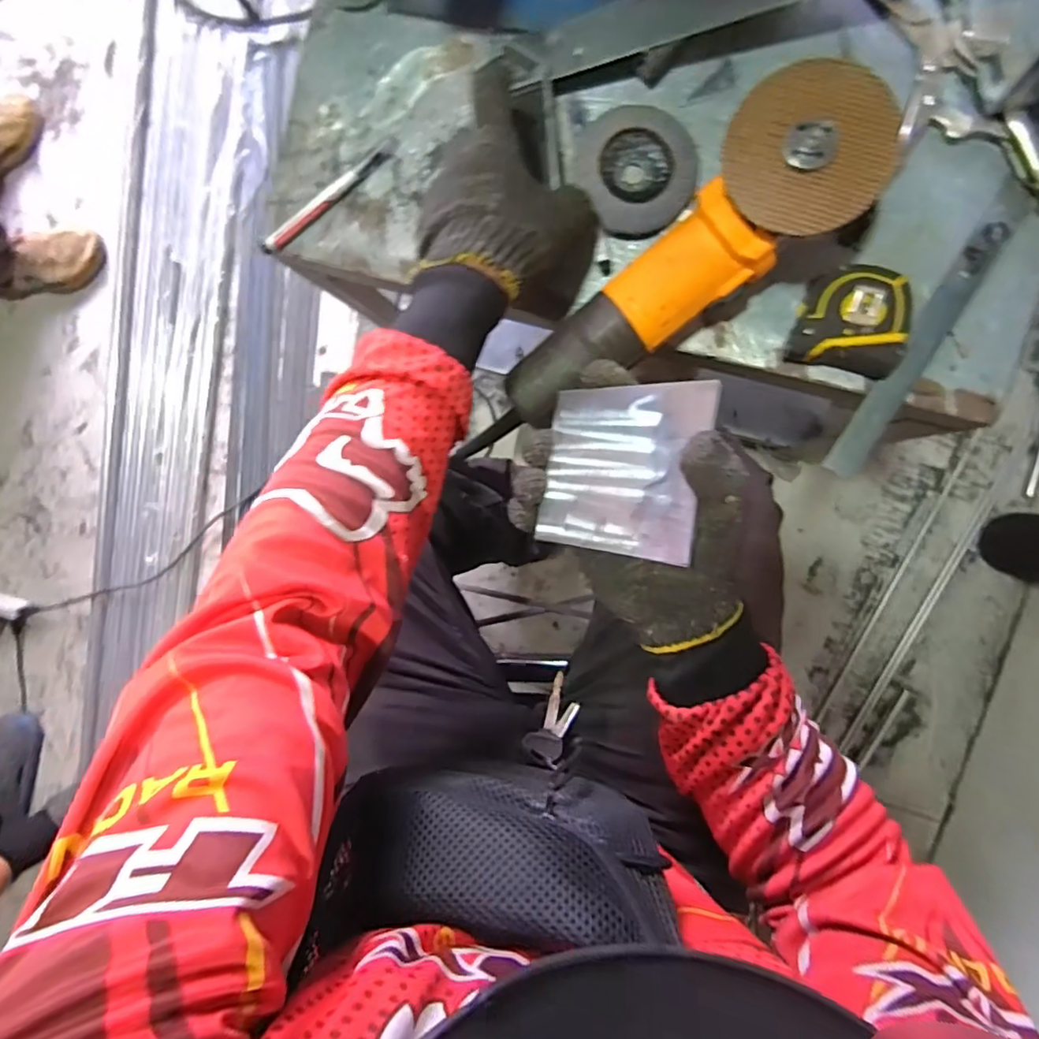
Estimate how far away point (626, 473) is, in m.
0.345
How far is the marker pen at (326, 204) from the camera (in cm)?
49.9
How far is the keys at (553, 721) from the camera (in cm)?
47.9
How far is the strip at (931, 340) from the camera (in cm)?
42.7
